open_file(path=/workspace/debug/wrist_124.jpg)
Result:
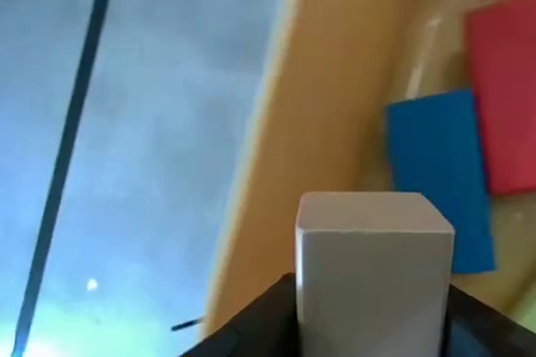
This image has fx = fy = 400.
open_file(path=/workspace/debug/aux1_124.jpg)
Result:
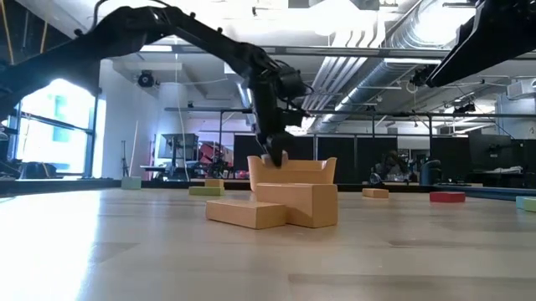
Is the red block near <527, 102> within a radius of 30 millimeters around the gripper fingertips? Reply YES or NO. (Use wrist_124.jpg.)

NO

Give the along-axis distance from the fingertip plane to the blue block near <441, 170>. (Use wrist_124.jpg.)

29 millimeters

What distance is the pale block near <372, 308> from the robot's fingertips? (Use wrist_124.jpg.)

31 millimeters

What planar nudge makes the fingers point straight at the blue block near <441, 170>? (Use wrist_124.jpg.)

Right by 27 millimeters / up by 27 millimeters

